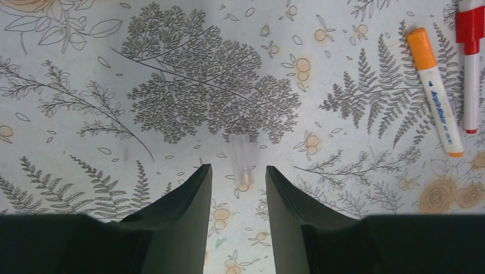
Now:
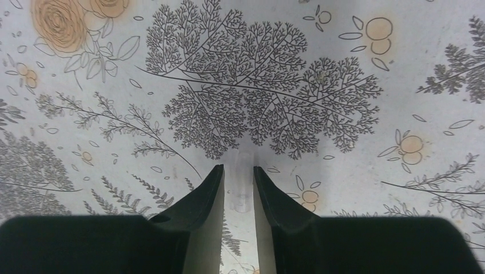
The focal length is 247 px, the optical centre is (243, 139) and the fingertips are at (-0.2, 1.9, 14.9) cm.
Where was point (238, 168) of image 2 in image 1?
[191, 152]
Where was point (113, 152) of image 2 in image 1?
[51, 128]
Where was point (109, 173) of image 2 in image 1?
[35, 153]
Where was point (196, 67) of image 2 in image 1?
[173, 61]
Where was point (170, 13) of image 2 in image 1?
[159, 12]
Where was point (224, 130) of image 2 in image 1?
[186, 118]
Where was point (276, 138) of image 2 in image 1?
[228, 129]
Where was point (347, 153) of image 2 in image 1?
[275, 144]
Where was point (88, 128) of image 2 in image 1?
[21, 98]
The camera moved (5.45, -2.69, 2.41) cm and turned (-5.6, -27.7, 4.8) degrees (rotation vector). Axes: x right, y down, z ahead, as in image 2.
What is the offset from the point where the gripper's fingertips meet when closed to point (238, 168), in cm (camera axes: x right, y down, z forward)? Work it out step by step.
In image 1: (191, 152)
Lens distortion: small
Corrected for the turn = (191, 152) rotated by (5.6, 27.7, -4.8) degrees = (313, 127)
Shift in x = 313 - 238 = 75 px
Pixels from centre = 313 - 243 = 70 px
Depth = (focal length × move right - pixels from centre × move ahead) / shift = (247 × 5.45 - 70 × 2.41) / 75 = (1346.15 - 168.7) / 75 = 1177.45 / 75 = 15.7 cm
Right of the camera = (x - centre x) × depth / focal length = (238 - 243) × 15.7 / 247 = -0.3 cm
Down from the camera = (y - centre y) × depth / focal length = (168 - 139) × 15.7 / 247 = 1.8 cm
Offset = (right, down, depth) - fingertips = (-0.3, 1.8, 15.7) - (-0.2, 1.9, 14.9) = (-0.1, -0.1, 0.8) cm
Between the fingers? maybe
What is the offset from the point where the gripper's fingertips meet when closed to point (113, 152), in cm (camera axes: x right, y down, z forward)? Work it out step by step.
In image 1: (51, 128)
Lens distortion: small
Corrected for the turn = (51, 128) rotated by (5.6, 27.7, -4.8) degrees = (197, 116)
Shift in x = 197 - 113 = 84 px
Pixels from centre = 197 - 243 = -46 px
Depth = (focal length × move right - pixels from centre × move ahead) / shift = (247 × 5.45 - (-46) × 2.41) / 84 = (1346.15 - (-110.86)) / 84 = 1457.01 / 84 = 17.3 cm
Right of the camera = (x - centre x) × depth / focal length = (113 - 243) × 17.3 / 247 = -9.1 cm
Down from the camera = (y - centre y) × depth / focal length = (152 - 139) × 17.3 / 247 = 0.9 cm
Offset = (right, down, depth) - fingertips = (-9.1, 0.9, 17.3) - (-0.2, 1.9, 14.9) = (-8.9, -1.0, 2.4) cm
Between the fingers? no
